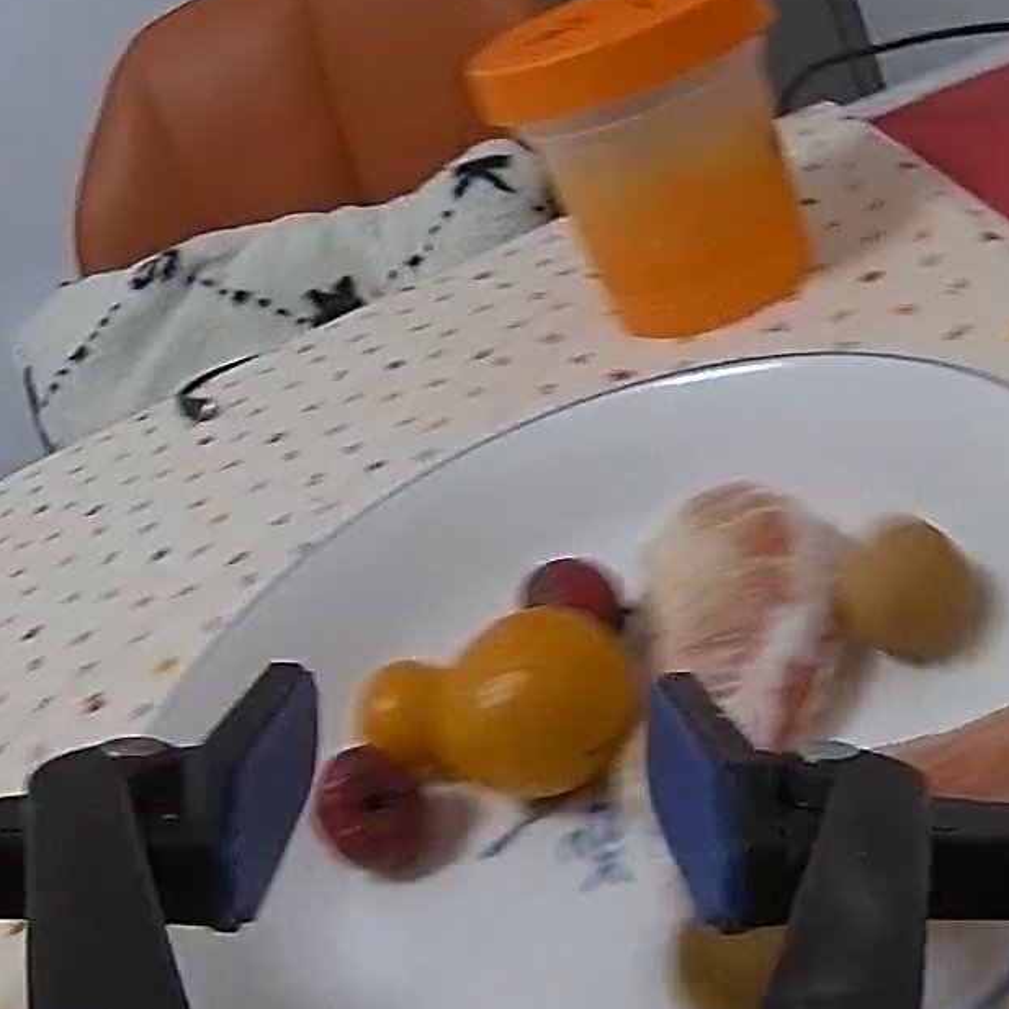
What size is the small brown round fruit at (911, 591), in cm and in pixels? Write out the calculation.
Actual span: about 2.5 cm
Opposite edges: (882, 652), (941, 533)
Apparent span = sqrt((941 - 882)^2 + (652 - 533)^2) = 133 px
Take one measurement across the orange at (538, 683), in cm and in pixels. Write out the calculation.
Actual span: about 3.7 cm
Opposite edges: (538, 607), (538, 798)
Apparent span = 798 - 607 = 191 px
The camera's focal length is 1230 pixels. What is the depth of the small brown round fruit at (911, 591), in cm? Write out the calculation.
Distance = focal length * actual span / apparent span = 1230 * 2.5 / 133 = 23.1 cm
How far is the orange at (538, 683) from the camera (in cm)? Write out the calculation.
Distance = focal length * actual span / apparent span = 1230 * 3.7 / 191 = 23.8 cm
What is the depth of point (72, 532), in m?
0.484
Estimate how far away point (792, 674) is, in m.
0.216
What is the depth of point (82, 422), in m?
0.930
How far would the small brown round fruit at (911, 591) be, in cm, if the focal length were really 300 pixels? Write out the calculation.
Distance = focal length * actual span / apparent span = 300 * 2.5 / 133 = 5.6 cm
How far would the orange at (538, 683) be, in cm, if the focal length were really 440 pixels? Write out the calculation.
Distance = focal length * actual span / apparent span = 440 * 3.7 / 191 = 8.5 cm
